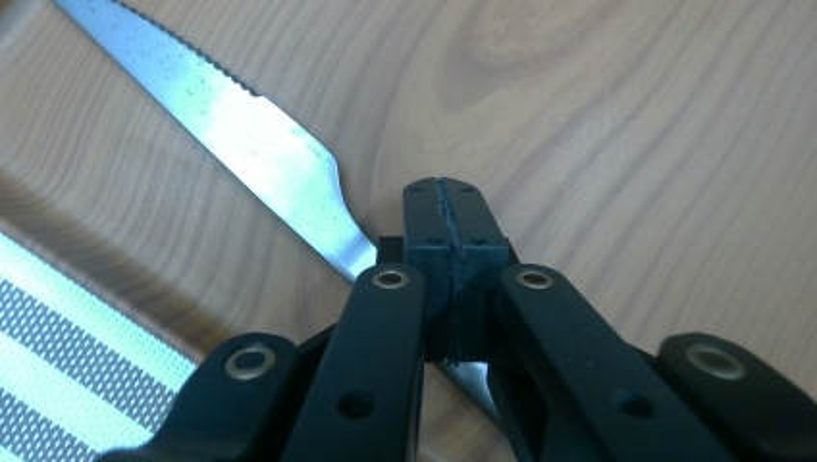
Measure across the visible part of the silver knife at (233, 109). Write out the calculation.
Actual span ≈ 1.9 cm
Endpoints: (203, 143), (251, 91)
Span in the image = √((251 − 203)² + (143 − 91)²) = 71 px
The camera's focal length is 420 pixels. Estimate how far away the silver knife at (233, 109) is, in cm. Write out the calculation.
Depth = focal length × actual span / span in the image = 420 × 1.9 / 71 = 11.2 cm
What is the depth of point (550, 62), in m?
0.119
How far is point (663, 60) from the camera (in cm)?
12.0
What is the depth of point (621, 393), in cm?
5.0
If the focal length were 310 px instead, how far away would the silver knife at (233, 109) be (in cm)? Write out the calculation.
Depth = focal length × actual span / span in the image = 310 × 1.9 / 71 = 8.3 cm
